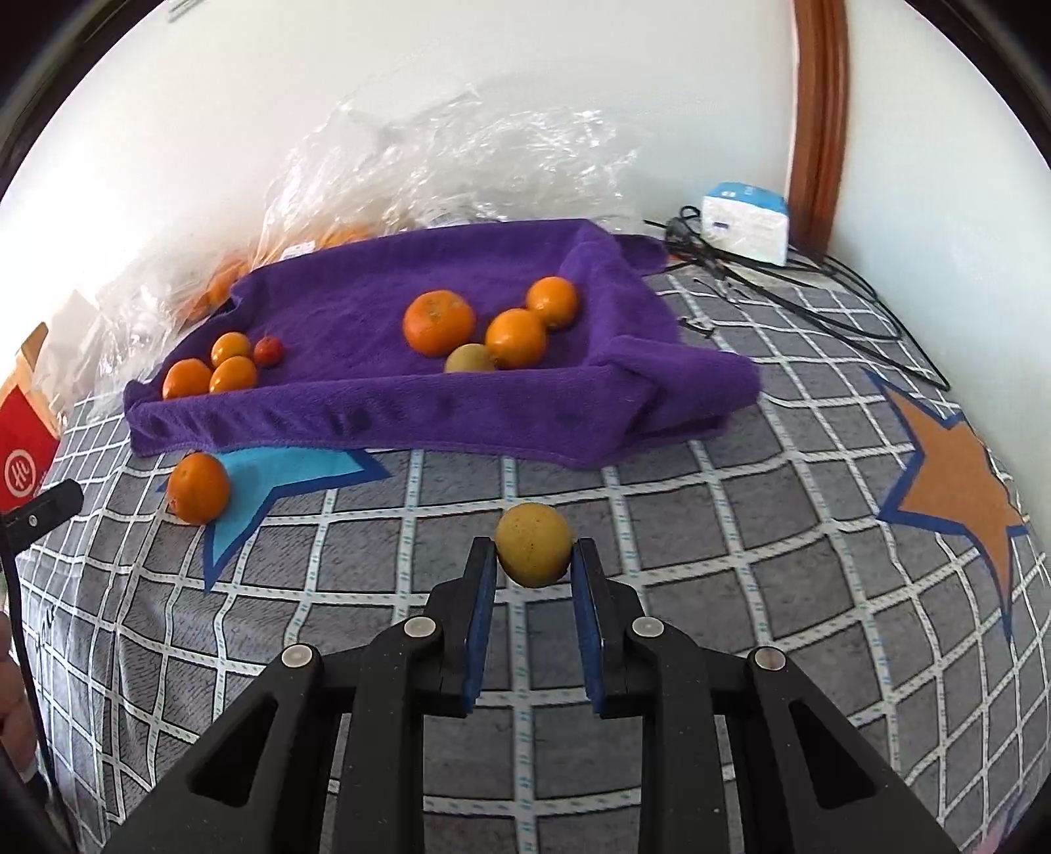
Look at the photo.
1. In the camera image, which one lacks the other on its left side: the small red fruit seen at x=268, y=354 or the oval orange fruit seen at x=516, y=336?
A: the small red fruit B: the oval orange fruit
A
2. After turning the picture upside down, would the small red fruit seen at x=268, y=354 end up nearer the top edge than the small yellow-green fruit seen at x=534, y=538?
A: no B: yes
A
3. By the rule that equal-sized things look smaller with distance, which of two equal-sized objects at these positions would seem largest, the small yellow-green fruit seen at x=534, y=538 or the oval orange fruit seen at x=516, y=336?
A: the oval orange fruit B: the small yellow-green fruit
B
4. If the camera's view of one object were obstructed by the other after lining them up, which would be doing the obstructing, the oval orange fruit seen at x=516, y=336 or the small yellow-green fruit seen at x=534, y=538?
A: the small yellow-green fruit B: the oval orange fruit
A
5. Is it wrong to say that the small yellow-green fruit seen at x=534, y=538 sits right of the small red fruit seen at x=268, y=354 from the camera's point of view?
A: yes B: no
B
